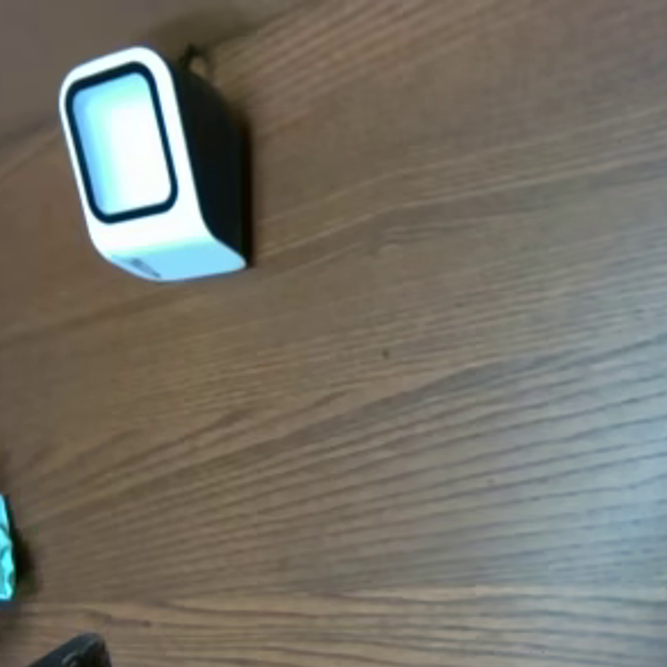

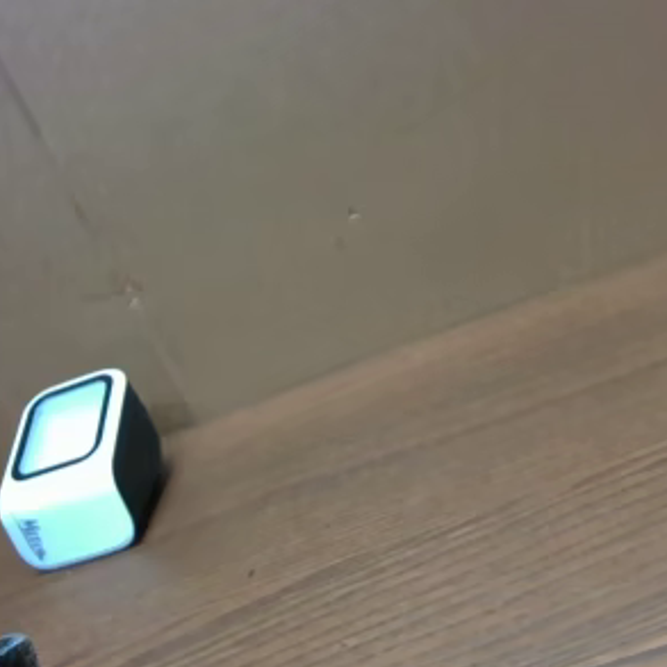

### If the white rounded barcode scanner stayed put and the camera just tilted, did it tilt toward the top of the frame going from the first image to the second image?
yes

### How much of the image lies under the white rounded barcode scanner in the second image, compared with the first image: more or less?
less

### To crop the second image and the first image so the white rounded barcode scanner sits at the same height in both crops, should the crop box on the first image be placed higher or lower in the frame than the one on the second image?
higher

